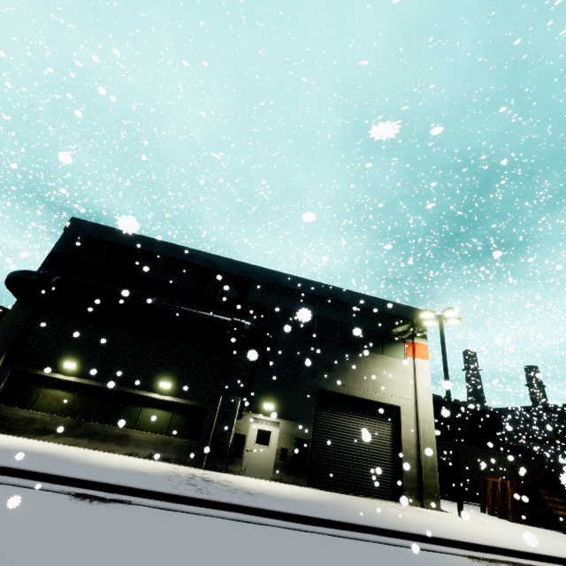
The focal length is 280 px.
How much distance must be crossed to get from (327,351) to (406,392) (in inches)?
205

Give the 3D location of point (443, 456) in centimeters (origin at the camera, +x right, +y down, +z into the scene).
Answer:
(1247, 1350, 2198)

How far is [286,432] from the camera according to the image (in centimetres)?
1430

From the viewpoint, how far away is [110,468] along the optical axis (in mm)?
8805

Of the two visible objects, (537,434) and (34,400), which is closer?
(34,400)

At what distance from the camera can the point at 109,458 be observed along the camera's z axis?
10422 millimetres

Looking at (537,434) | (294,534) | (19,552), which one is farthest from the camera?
(537,434)

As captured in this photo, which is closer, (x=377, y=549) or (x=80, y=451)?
(x=377, y=549)

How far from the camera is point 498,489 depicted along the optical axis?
15523mm

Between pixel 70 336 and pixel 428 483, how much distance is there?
19610 mm

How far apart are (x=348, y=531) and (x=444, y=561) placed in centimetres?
233

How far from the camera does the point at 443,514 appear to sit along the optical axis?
12.7 metres

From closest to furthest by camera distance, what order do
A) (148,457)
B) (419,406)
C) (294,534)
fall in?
(294,534) < (148,457) < (419,406)

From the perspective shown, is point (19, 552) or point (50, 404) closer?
point (19, 552)

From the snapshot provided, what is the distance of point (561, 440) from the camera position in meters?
41.8

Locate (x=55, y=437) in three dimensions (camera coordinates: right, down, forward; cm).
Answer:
(-986, 668, 1225)

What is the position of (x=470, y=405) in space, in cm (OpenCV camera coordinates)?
(779, 508, 1173)

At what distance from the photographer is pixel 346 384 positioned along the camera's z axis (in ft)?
52.7

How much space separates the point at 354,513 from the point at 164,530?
21.0ft

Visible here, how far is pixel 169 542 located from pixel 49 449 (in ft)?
26.0

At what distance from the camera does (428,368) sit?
17.4m

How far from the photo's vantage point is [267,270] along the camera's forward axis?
1794cm

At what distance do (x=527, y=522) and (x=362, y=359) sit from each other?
11535mm
